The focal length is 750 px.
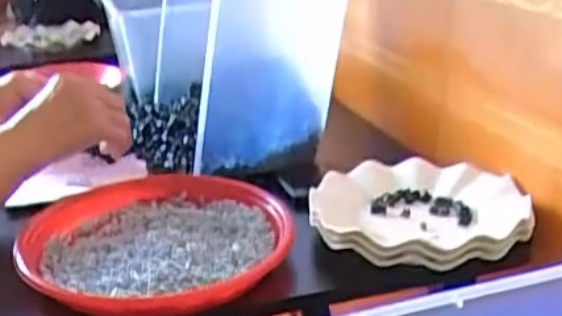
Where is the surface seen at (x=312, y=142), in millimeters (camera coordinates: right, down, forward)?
(34, -16, 847)

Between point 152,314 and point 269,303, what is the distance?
97 mm

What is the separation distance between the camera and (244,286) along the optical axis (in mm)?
587

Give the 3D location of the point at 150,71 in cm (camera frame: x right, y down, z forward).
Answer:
(-18.1, -11.9, 103.7)

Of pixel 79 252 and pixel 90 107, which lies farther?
pixel 90 107

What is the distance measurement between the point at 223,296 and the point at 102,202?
21.9cm

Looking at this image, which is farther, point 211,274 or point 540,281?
point 211,274

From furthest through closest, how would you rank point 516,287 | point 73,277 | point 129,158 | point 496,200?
point 129,158
point 496,200
point 73,277
point 516,287

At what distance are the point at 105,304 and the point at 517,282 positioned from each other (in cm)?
33.0

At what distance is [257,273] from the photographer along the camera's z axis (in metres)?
0.592

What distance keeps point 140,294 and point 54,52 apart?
91.1 cm

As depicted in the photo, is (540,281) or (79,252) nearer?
(540,281)

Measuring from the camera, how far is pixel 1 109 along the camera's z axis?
0.890m

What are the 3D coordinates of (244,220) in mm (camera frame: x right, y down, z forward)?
(-35, 59, 707)

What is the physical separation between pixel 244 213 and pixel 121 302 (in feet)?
0.615

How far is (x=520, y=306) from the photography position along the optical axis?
1.130 ft

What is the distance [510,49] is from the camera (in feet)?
2.736

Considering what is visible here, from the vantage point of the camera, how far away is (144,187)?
30.82 inches

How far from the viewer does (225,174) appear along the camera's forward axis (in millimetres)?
783

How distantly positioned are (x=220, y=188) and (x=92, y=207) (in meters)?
0.129

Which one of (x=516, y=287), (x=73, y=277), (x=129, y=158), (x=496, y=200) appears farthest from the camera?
(x=129, y=158)

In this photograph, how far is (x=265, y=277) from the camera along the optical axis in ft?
1.945

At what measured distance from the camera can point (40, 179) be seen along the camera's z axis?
852 mm
